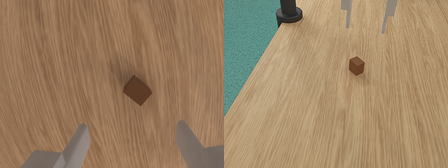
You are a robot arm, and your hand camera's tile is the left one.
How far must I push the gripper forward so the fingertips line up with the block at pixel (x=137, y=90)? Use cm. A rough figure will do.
8 cm along the approach axis.

